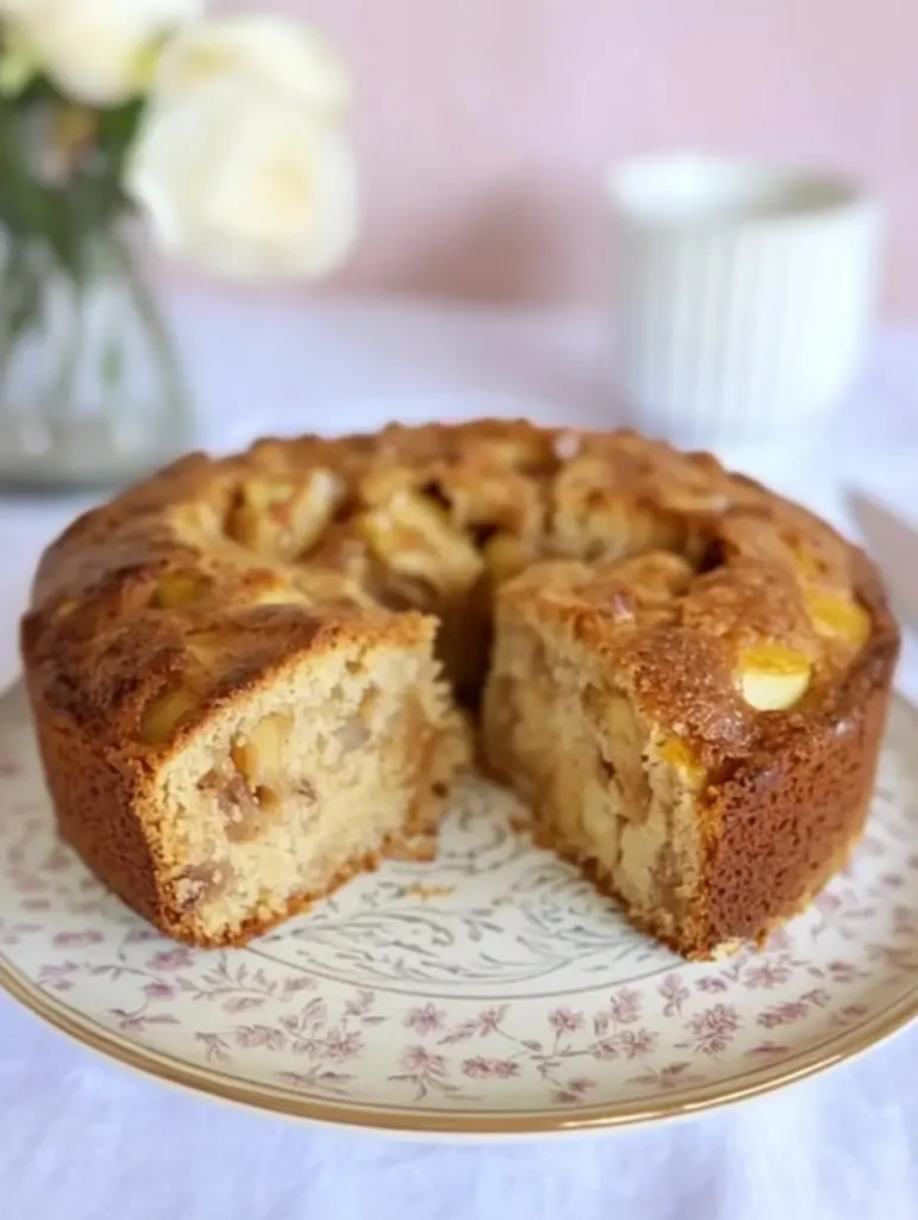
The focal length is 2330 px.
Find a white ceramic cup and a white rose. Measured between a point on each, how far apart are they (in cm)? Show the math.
White ceramic cup: at (738, 294), depth ≈ 73.4 cm
White rose: at (247, 181), depth ≈ 68.7 cm
Offset in the image plane ≈ 15.3 cm
Depth offset = 73.4 − 68.7 = 4.7 cm
Total distance = √(offset in the image plane² + depth offset²) = √(15.3² + 4.7²) = 16.0 cm
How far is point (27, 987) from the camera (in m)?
0.51
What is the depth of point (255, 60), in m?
0.68
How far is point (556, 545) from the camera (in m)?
0.63
